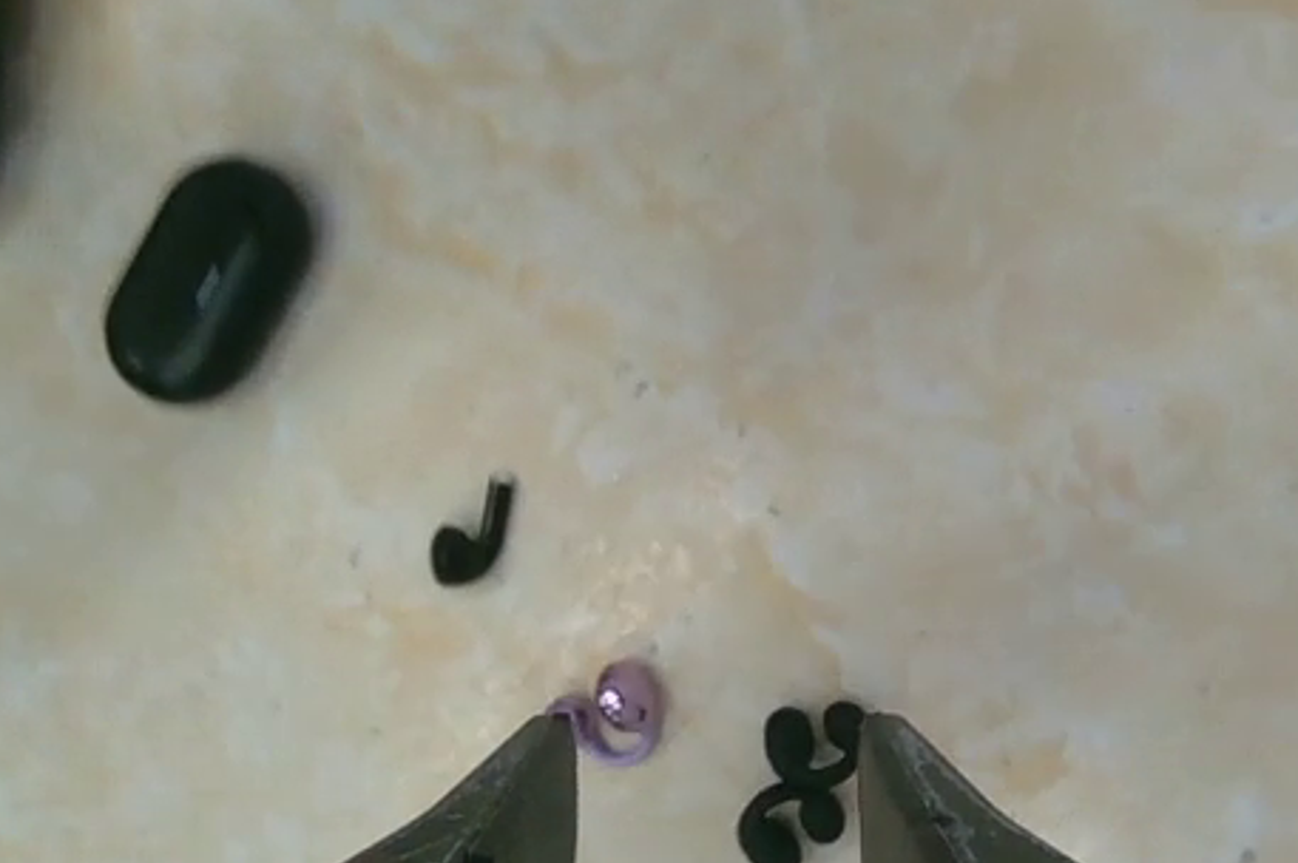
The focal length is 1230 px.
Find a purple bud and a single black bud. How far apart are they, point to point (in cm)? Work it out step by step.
Purple bud: at (620, 705), depth: about 30.9 cm
Single black bud: at (467, 543), depth: about 31.6 cm
Gap across the image: about 5.7 cm
Depth gap = 31.6 - 30.9 = 0.7 cm
Straight-line distance = sqrt(gap across the image^2 + depth gap^2) = sqrt(5.7^2 + 0.7^2) = 5.7 cm
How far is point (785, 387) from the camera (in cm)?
31.5
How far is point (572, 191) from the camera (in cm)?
31.9
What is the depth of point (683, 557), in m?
0.318
